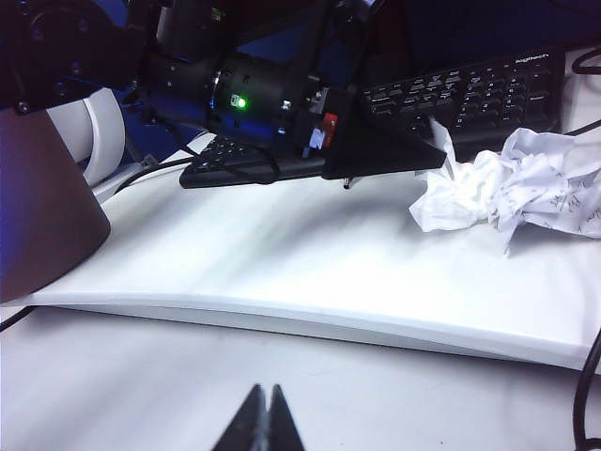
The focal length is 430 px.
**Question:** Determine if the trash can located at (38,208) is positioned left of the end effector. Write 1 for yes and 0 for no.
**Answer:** 1

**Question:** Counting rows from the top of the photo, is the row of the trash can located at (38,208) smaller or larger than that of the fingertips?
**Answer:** smaller

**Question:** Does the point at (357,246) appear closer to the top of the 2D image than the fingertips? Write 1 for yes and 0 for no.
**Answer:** 1

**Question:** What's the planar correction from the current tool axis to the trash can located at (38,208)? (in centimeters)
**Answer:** left 26.9, down 13.2

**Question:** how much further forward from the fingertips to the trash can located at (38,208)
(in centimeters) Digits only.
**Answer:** 31.1

